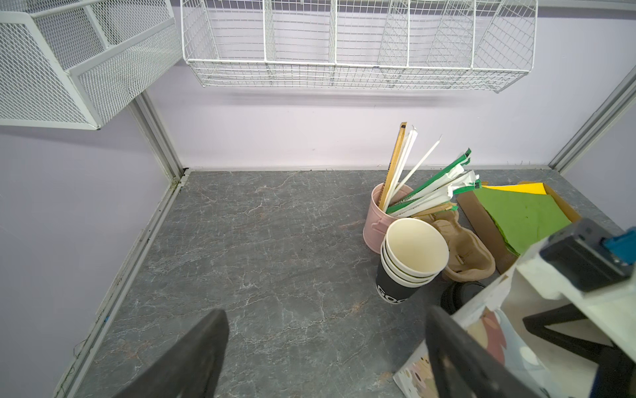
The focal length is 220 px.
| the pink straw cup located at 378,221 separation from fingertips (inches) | 13.3 |
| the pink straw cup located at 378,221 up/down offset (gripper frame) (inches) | down 5.4 |
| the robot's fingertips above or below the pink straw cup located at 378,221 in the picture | below |
